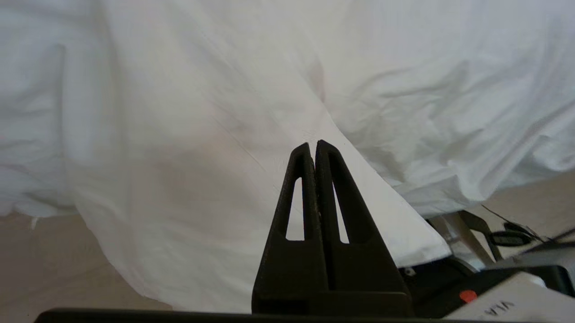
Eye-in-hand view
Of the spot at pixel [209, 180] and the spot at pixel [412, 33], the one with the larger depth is the spot at pixel [412, 33].
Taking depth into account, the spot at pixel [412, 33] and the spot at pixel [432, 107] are 10cm apart.
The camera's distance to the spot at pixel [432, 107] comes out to 35cm.
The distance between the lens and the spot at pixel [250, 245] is 19cm.
